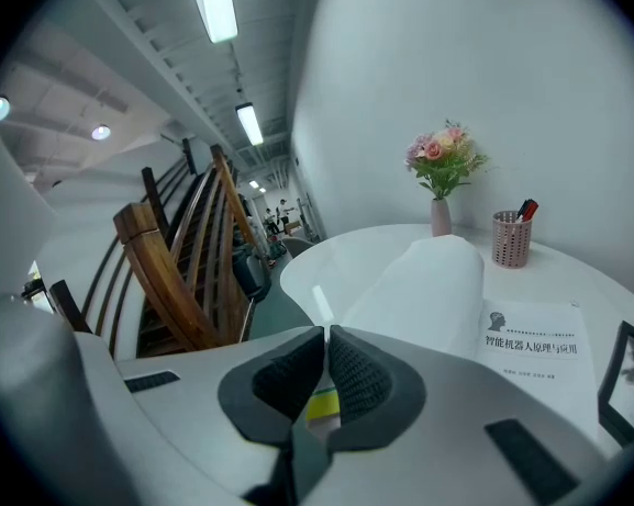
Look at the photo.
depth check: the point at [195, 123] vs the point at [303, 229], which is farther The point at [303, 229]
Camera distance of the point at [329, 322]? 1.0 ft
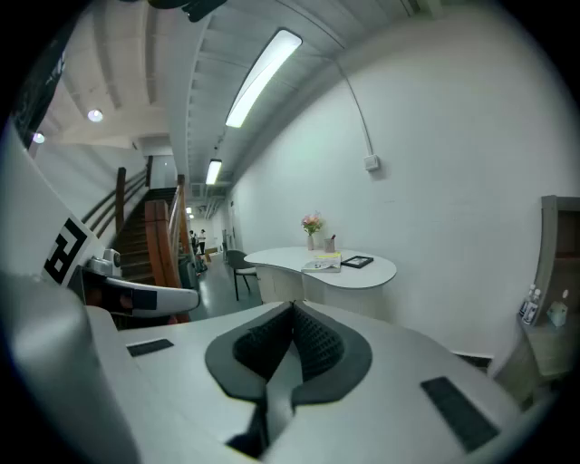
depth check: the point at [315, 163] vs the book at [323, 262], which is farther The point at [315, 163]
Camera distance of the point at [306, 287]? 5.0 ft
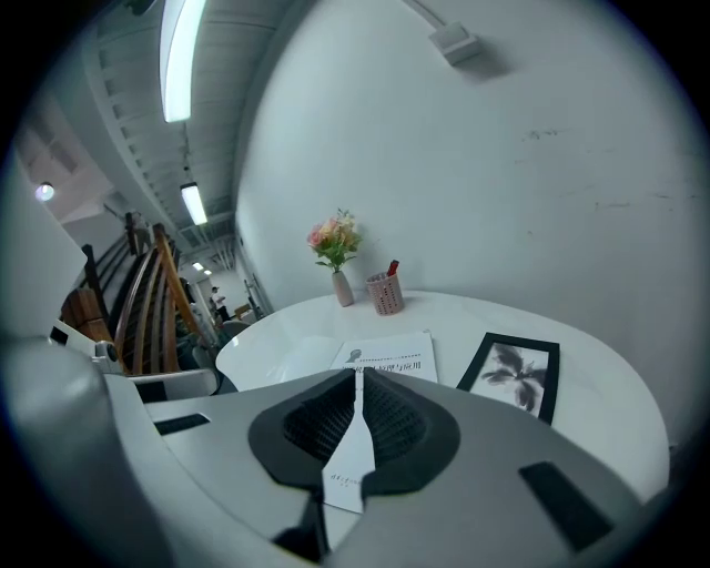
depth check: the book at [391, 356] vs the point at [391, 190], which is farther The point at [391, 190]
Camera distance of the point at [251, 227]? 5.9 ft
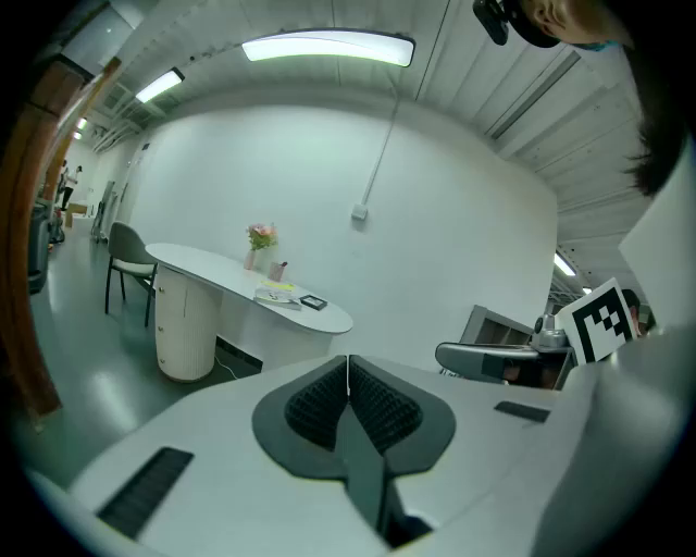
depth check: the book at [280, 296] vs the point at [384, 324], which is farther The point at [384, 324]
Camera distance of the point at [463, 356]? 0.4 ft
